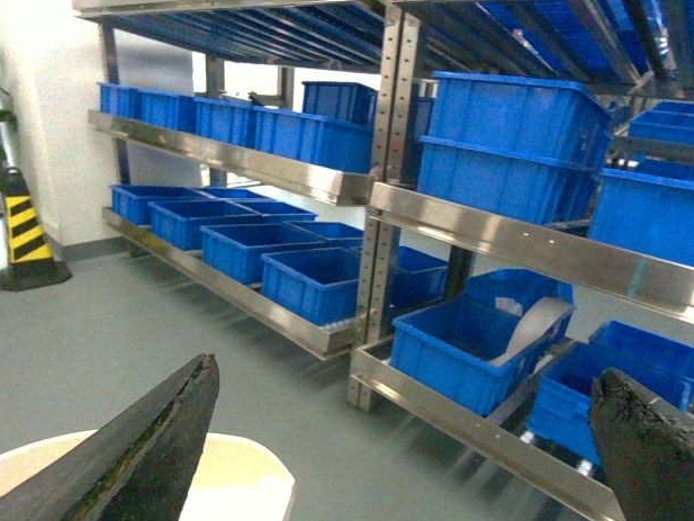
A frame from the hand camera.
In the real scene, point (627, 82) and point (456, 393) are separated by 128 cm, point to point.
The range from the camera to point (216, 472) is 26 cm.
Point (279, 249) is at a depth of 199 cm.
